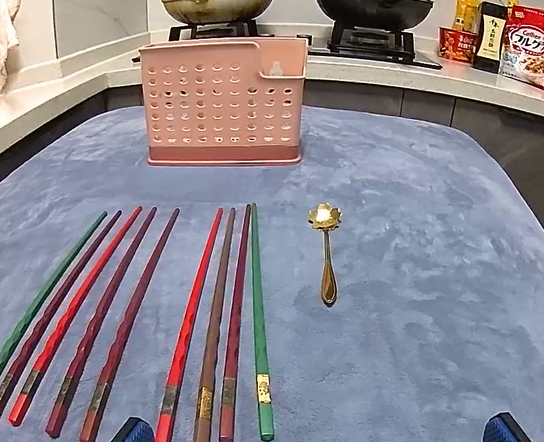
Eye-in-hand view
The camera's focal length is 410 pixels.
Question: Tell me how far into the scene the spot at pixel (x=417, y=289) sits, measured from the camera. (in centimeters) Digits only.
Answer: 28.8

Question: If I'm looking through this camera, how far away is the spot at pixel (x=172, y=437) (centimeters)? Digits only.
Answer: 18.8

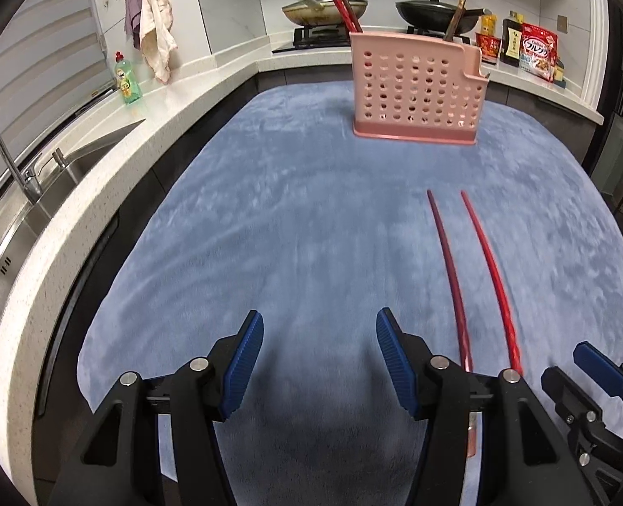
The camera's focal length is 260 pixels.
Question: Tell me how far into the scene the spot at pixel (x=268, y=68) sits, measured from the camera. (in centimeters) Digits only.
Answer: 60.8

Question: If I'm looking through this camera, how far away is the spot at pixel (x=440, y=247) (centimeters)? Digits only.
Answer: 19.9

